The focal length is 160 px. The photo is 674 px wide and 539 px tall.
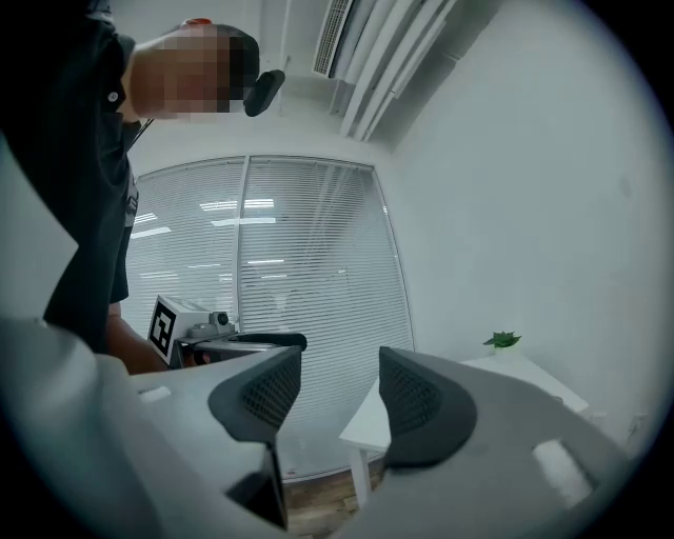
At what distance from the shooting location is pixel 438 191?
1005mm

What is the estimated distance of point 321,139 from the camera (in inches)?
48.45

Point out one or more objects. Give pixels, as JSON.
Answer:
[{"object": "plant", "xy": [501, 340]}]

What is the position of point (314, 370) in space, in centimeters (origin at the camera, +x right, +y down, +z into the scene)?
(-13.1, 59.2, 82.1)

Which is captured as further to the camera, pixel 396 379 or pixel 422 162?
pixel 422 162

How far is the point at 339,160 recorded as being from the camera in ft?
3.982

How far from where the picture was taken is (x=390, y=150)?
1430 mm

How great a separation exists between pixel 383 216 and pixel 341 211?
347 mm

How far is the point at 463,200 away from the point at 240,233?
1437 mm

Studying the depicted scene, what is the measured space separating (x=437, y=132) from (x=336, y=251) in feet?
3.981

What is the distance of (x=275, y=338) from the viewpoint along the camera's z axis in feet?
0.664

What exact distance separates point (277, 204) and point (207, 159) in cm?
78.1

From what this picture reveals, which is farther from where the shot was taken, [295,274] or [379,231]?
[379,231]

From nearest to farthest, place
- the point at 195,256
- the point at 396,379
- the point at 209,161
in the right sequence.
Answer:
the point at 396,379
the point at 195,256
the point at 209,161

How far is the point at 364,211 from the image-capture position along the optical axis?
1163 mm

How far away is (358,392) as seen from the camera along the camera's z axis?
84.4cm

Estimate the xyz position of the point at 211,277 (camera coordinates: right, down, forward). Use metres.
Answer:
(-0.732, 0.058, 0.786)

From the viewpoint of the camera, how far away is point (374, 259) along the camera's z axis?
1.084 meters
